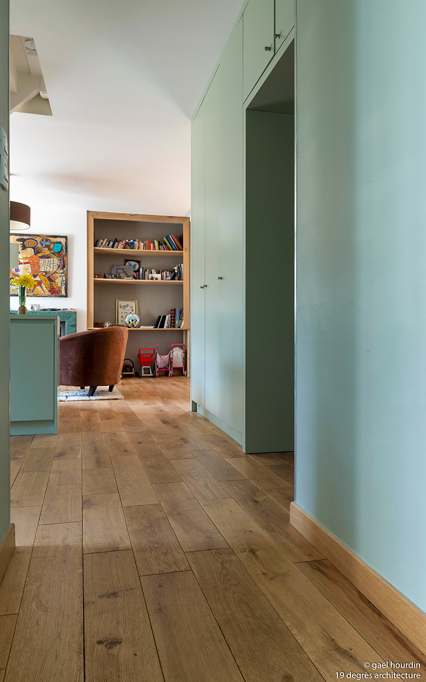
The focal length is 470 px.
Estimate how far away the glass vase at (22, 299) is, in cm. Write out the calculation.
Endpoints: (22, 285), (22, 314)
True span ≈ 23.0 cm
Span in the image = 314 − 285 = 29 px
Depth = focal length × true span / span in the image = 470 × 23.0 / 29 = 372.8 cm
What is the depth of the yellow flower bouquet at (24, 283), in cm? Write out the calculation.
Endpoints: (12, 278), (35, 284)
True span ≈ 19.8 cm
Span in the image = √((35 − 12)² + (284 − 278)²) = 24 px
Depth = focal length × true span / span in the image = 470 × 19.8 / 24 = 387.8 cm
